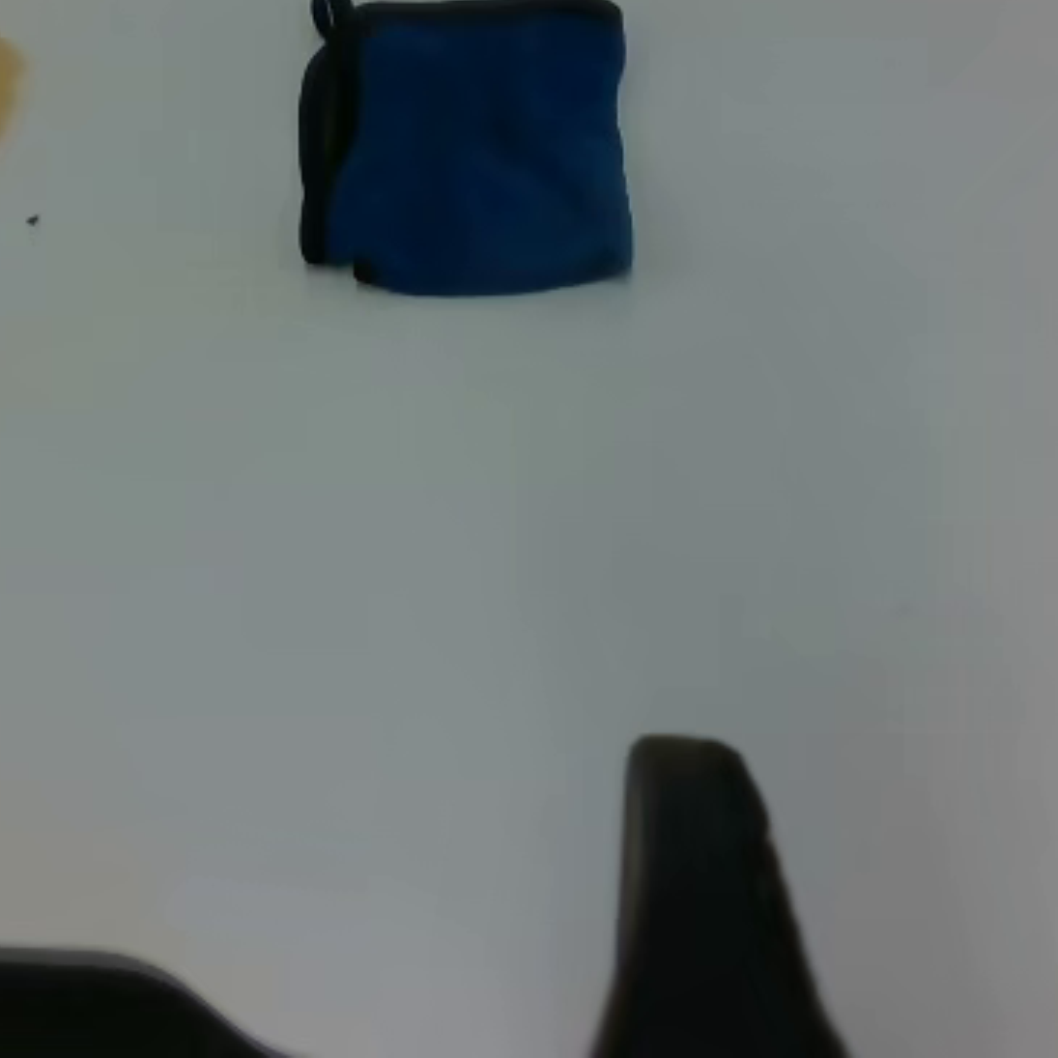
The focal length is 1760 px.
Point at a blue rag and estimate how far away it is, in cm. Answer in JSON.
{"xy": [459, 117], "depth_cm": 59.7}
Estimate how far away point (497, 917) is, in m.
0.474
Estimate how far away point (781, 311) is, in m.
0.566
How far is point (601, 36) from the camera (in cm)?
60.7
